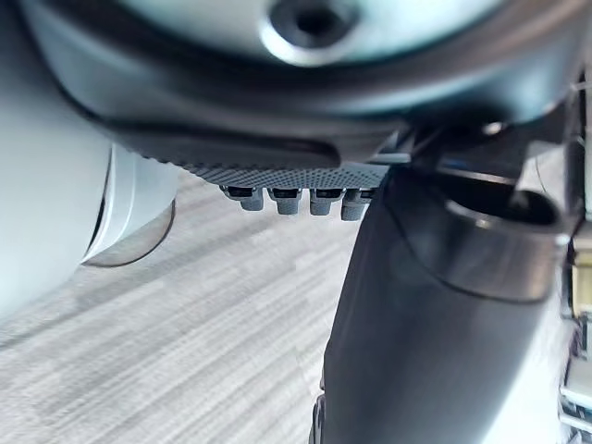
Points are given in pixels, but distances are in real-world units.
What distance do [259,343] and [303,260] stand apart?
25.2cm

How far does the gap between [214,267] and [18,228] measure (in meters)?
0.57

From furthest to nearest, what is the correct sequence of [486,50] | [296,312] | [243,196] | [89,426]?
[296,312] > [89,426] > [243,196] > [486,50]

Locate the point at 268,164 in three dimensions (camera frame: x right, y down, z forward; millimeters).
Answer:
(-10, -18, 67)

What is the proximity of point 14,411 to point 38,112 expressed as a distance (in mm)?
661

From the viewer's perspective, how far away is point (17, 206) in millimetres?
86

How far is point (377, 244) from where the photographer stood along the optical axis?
61 millimetres

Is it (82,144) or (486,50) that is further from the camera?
(82,144)

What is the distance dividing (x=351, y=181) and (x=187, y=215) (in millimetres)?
582

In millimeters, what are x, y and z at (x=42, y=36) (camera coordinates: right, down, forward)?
(-44, -33, 43)

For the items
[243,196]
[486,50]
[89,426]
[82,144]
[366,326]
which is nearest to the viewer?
[486,50]

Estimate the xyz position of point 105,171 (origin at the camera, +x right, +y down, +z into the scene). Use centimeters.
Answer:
(-8.9, -2.9, 12.1)

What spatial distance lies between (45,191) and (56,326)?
555 mm

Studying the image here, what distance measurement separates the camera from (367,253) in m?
0.06

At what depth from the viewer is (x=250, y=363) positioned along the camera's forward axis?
28.19 inches

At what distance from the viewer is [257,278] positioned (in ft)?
2.33

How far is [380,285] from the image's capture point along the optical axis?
6.1 cm

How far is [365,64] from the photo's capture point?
0.04m

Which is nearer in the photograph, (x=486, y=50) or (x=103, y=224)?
(x=486, y=50)

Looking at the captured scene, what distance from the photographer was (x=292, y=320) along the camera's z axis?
2.570 ft

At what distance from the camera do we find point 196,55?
4.6 cm

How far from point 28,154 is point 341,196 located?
11.2cm

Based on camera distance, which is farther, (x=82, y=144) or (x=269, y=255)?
(x=269, y=255)
